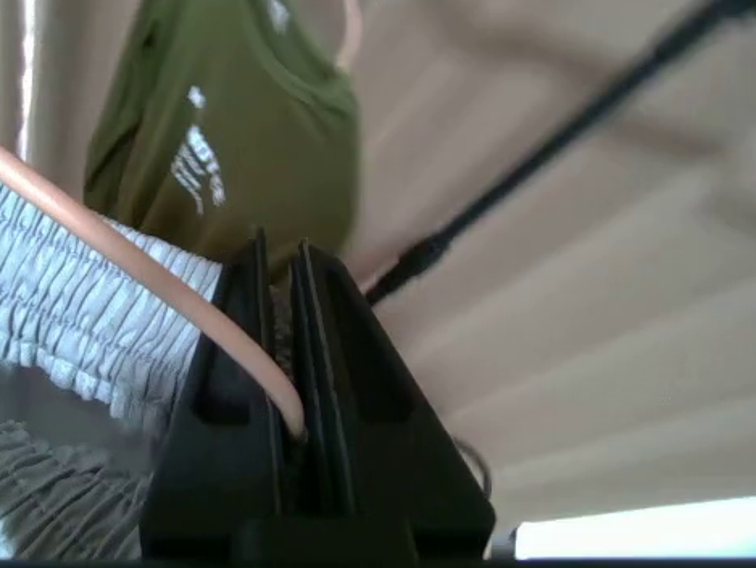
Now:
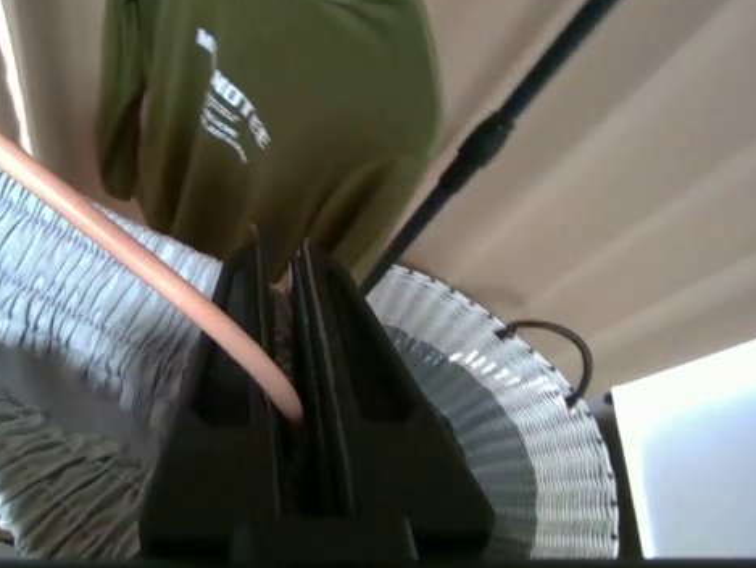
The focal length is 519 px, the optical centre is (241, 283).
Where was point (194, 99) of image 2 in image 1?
[171, 145]
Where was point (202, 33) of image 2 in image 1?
[194, 90]
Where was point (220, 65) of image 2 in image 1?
[201, 122]
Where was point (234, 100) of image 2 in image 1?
[203, 156]
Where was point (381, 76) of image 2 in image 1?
[322, 173]
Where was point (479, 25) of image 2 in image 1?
[451, 151]
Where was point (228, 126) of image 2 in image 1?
[193, 177]
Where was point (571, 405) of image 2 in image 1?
hidden
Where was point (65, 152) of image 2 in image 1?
[52, 158]
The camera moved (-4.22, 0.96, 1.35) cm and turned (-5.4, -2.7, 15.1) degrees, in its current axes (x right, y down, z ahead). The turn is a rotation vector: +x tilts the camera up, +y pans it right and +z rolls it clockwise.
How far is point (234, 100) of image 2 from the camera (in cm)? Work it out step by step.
Same point in image 1: (203, 156)
Lens distortion: small
Corrected for the turn = (203, 156) rotated by (5.4, 2.7, -15.1) degrees = (188, 116)
Parallax in x = 188 - 234 = -46 px
Pixels from centre = 188 - 241 = -53 px
Depth = (focal length * move right - pixels from centre * move ahead) / parallax = (519 * (-4.22) - (-53) * 1.35) / (-46) = (-2190.18 - (-71.55)) / (-46) = -2118.63 / (-46) = 46.1 cm
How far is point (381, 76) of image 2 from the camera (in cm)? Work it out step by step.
Same point in image 1: (322, 173)
Lens distortion: small
Corrected for the turn = (322, 173) rotated by (5.4, 2.7, -15.1) degrees = (310, 99)
Parallax in x = 310 - 381 = -71 px
Pixels from centre = 310 - 241 = 69 px
Depth = (focal length * move right - pixels from centre * move ahead) / parallax = (519 * (-4.22) - 69 * 1.35) / (-71) = (-2190.18 - 93.15) / (-71) = -2283.33 / (-71) = 32.2 cm
